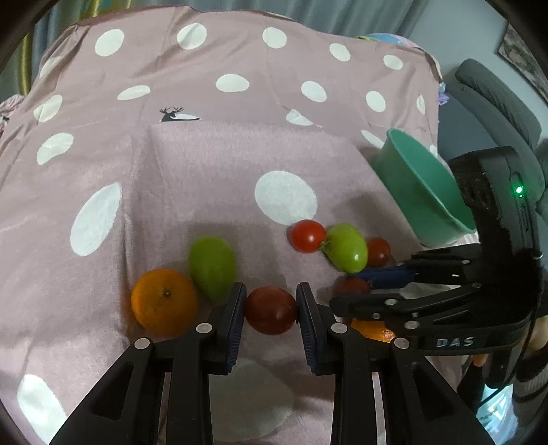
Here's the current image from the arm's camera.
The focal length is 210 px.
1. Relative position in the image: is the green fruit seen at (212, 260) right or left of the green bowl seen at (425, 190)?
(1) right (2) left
2
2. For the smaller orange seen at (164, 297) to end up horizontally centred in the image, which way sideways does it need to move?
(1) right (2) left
1
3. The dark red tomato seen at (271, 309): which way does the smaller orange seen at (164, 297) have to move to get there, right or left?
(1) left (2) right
2
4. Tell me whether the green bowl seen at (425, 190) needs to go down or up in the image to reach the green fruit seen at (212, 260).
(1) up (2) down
2
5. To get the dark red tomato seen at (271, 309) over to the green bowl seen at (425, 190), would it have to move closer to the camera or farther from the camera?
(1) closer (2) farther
2
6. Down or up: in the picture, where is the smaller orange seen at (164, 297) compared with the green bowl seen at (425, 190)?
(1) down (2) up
1
